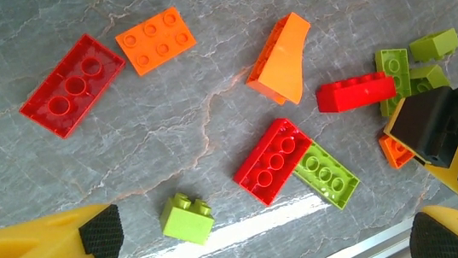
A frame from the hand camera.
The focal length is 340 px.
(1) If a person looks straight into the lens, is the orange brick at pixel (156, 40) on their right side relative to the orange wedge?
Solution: yes
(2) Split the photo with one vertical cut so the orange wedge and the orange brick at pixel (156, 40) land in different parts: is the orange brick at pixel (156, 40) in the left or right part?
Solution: left
